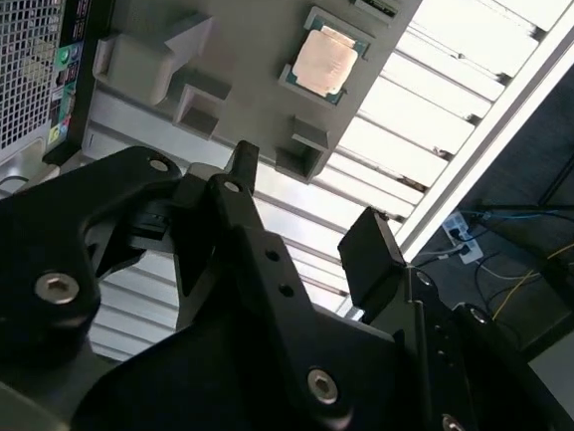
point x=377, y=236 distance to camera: 13.8 cm
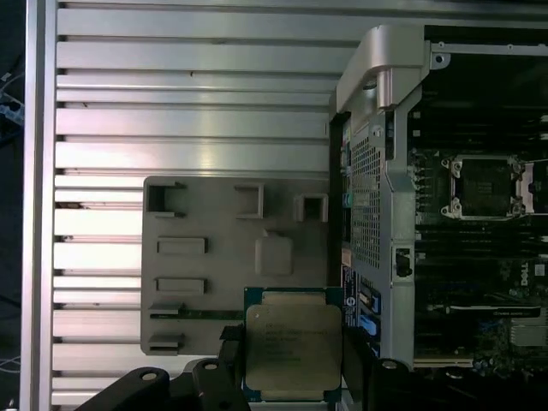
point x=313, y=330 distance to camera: 14.6 cm
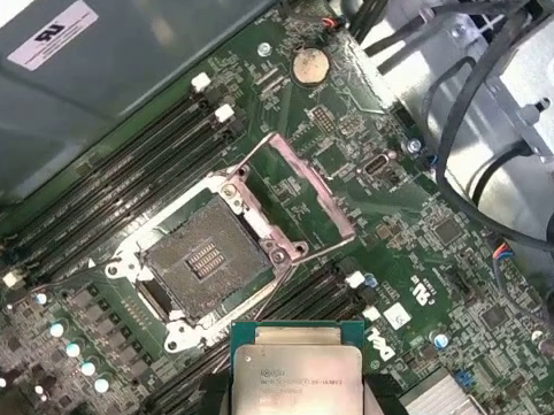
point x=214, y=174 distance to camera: 25.9 cm
